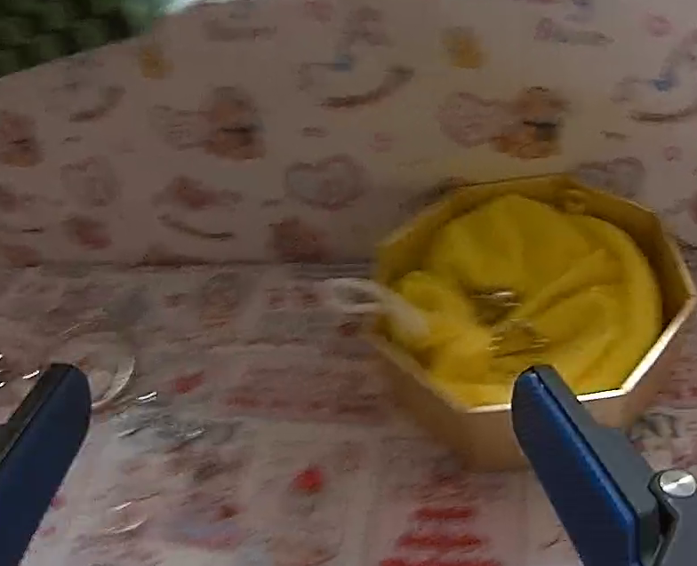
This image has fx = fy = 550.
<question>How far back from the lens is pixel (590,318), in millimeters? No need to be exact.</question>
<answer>193</answer>
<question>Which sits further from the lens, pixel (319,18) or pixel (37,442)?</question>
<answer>pixel (319,18)</answer>
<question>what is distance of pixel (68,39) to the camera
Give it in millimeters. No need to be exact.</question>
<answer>185</answer>
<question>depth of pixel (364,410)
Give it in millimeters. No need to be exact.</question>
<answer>214</answer>
